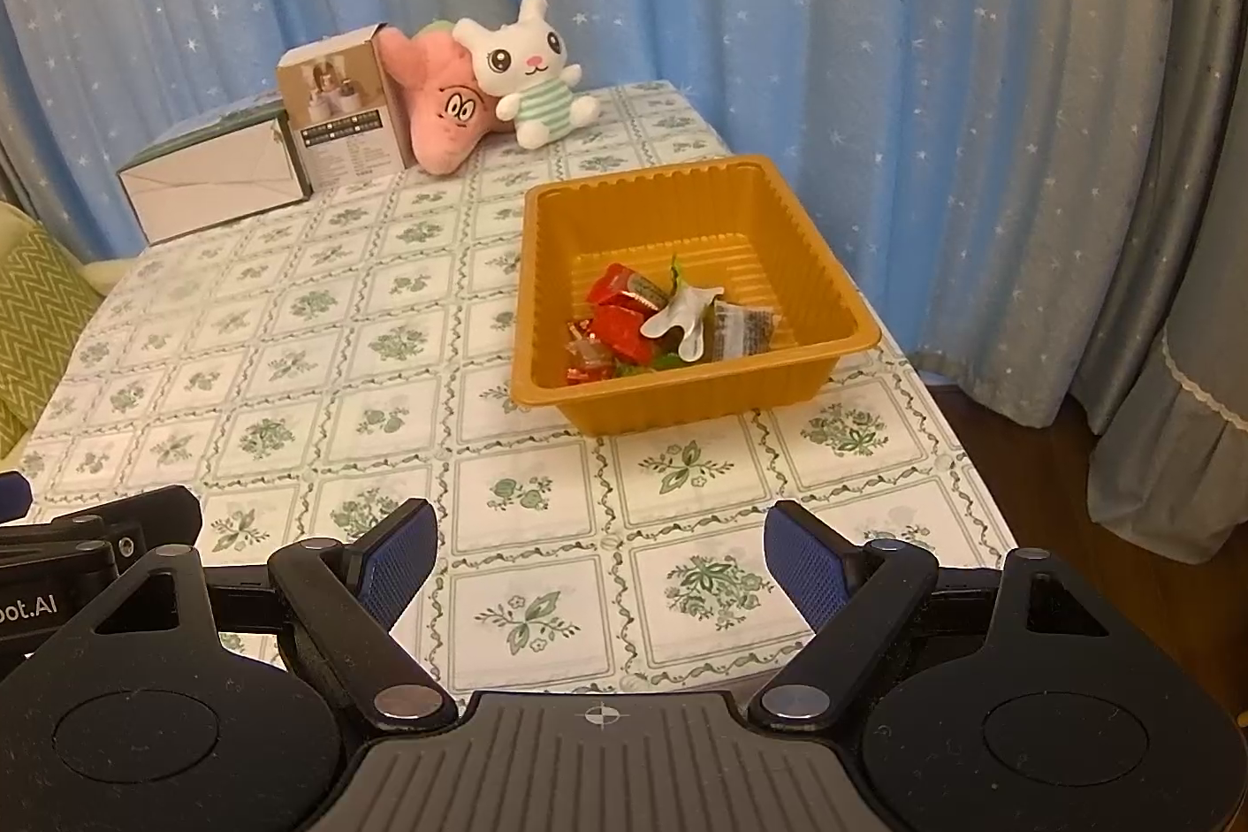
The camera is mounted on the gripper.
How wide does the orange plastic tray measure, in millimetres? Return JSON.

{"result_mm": 216}

